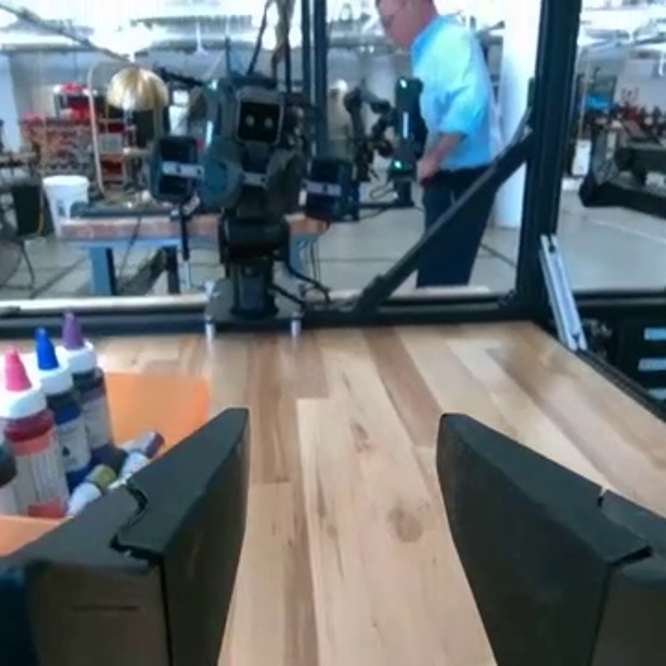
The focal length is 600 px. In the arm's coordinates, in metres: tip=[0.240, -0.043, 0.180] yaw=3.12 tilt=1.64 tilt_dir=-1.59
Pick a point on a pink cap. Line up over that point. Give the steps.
Pink cap: pixel (19, 385)
Going straight down, the gripper lands: below the image
Gap right in the image ~ -0.184 m
Gap up in the image ~ 0.242 m
Image right, in the arm's axes = (cos(yaw), sin(yaw)) = (cos(3.12), sin(3.12)) = (-1.000, 0.022)
Image up, in the arm's axes = (-sin(yaw), cos(yaw)) = (-0.022, -1.000)
Move = gap right * image right + gap up * image up = -0.184 * (-1.000, 0.022) + 0.242 * (-0.022, -1.000) = (0.179, -0.246) m
New position = tip + move = (0.240, -0.043) + (0.179, -0.246) = (0.419, -0.289) m
Distance to move = sqrt(0.179**2 + (-0.246)**2) = 0.304 m
Lined up before moving (within 0.02 m)? 0.304 >= 0.02, so no
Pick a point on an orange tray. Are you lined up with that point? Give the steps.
Orange tray: pixel (158, 400)
Going straight down, the gripper lands: below the image
Gap right in the image ~ -0.125 m
Gap up in the image ~ 0.336 m
Image right, in the arm's axes = (cos(yaw), sin(yaw)) = (cos(3.12), sin(3.12)) = (-1.000, 0.022)
Image up, in the arm's axes = (-sin(yaw), cos(yaw)) = (-0.022, -1.000)
Move = gap right * image right + gap up * image up = -0.125 * (-1.000, 0.022) + 0.336 * (-0.022, -1.000) = (0.118, -0.339) m
New position = tip + move = (0.240, -0.043) + (0.118, -0.339) = (0.358, -0.382) m
Distance to move = sqrt(0.118**2 + (-0.339)**2) = 0.359 m
Lined up (within 0.02 m)? 0.359 >= 0.02, so no
